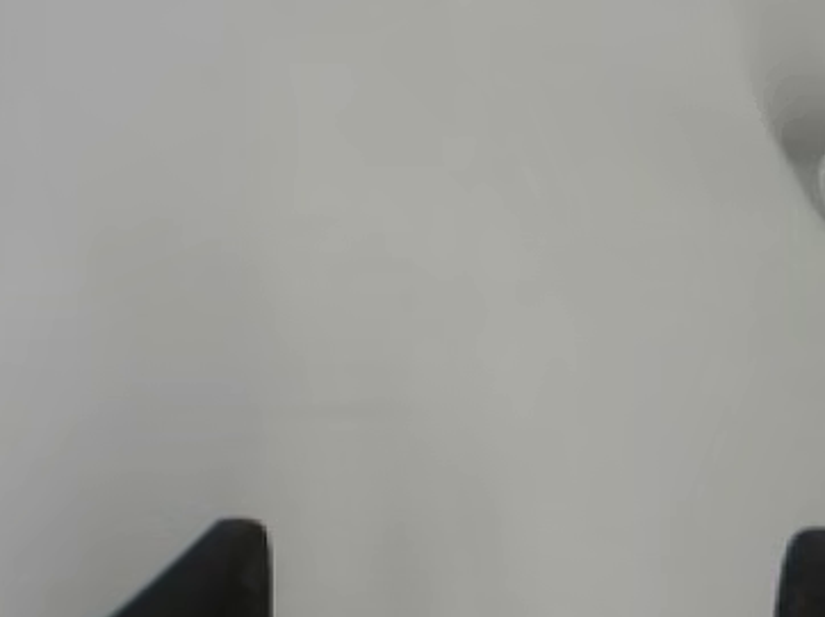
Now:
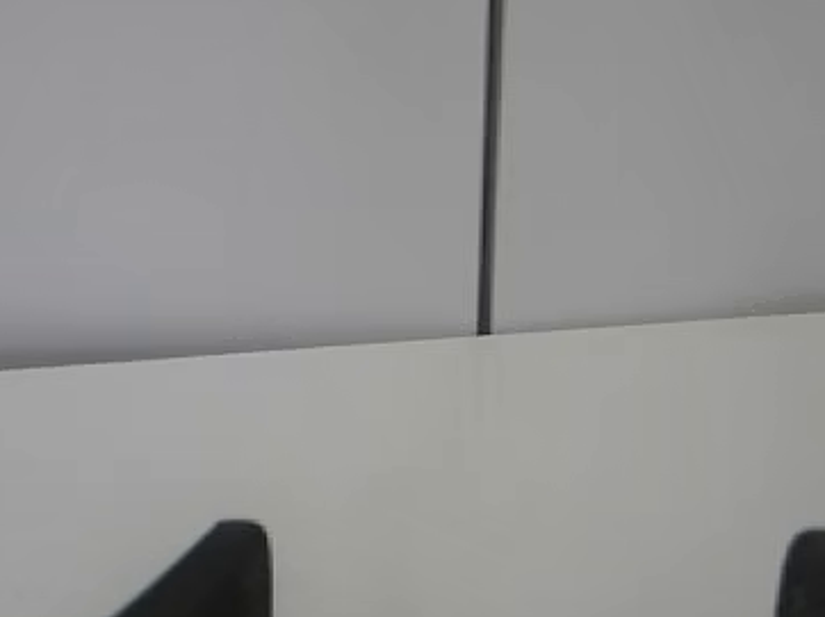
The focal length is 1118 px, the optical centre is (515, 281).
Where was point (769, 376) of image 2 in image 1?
out of view
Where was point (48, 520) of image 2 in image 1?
out of view
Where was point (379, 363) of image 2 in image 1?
out of view
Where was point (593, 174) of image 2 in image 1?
out of view
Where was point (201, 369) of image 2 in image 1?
out of view
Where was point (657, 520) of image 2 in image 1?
out of view
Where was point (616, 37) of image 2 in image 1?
out of view
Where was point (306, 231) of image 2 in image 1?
out of view
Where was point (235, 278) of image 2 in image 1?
out of view
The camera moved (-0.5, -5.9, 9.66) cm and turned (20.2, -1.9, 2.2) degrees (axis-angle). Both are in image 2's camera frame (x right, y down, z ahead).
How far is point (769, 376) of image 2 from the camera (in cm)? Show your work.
In image 1: out of view, so can't triangulate
Depth ≈ 60.8 cm
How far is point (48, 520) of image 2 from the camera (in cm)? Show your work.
In image 1: out of view, so can't triangulate
Depth ≈ 49.9 cm
